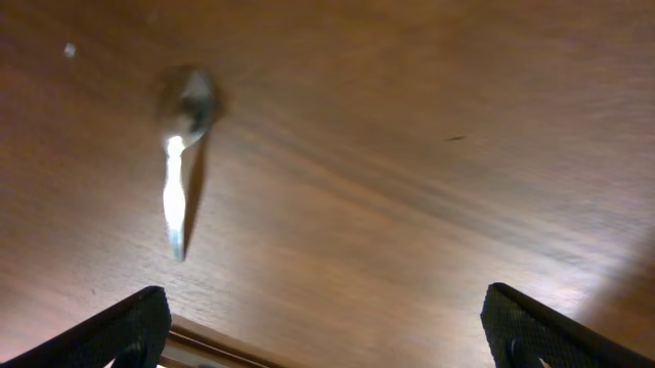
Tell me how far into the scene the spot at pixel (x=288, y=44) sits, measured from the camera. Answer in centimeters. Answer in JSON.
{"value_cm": 15.2}
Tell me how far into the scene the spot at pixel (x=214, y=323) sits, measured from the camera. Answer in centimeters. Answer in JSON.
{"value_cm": 26.0}
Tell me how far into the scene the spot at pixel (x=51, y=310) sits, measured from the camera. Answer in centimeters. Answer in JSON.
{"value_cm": 31.1}
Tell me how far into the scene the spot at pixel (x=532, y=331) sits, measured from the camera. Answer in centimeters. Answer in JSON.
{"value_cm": 7.3}
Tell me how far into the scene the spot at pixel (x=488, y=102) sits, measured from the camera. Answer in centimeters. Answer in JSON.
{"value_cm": 14.4}
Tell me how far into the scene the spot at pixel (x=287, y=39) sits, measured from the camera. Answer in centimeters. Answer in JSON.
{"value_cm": 15.1}
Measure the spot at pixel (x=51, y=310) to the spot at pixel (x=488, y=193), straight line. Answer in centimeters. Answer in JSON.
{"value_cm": 38.9}
